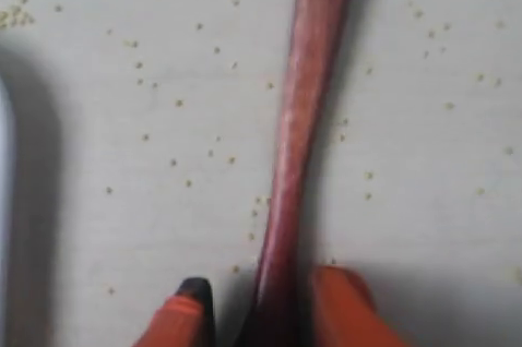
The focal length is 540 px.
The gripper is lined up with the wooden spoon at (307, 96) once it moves 0.4 inches right and 1.8 inches up.
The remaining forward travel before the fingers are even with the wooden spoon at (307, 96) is 0.8 inches.
